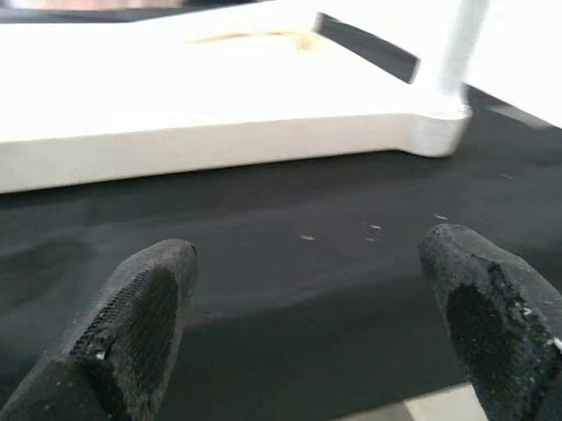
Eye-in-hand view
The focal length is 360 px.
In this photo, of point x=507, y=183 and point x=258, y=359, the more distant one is point x=507, y=183.
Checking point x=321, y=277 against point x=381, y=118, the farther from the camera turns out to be point x=381, y=118.
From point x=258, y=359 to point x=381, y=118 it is 0.213m.
